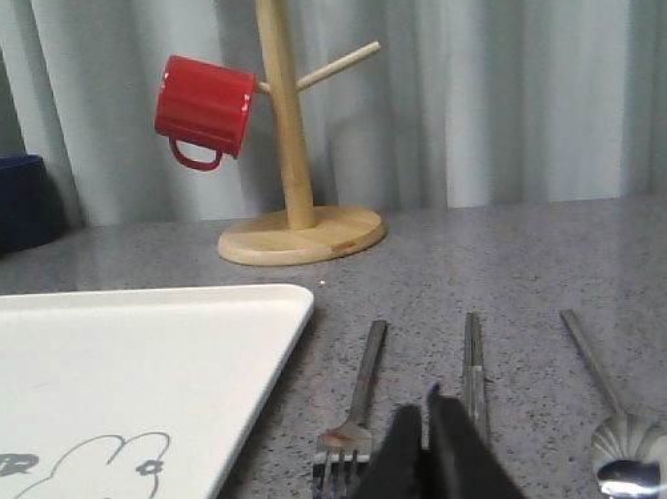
**If one arm comes in from the left edge of the photo and another from the right, which arm is farther from the spoon handle at (569, 316), right or left?**
left

**If the camera image is displayed rotated a half-turn, which side, right or left, would the spoon handle at (569, 316) be on relative to the fork at (344, 449)?**
left

**If the items were listed from top to bottom as they appear in the image, would the fork at (344, 449) come after the spoon handle at (569, 316)?**
yes

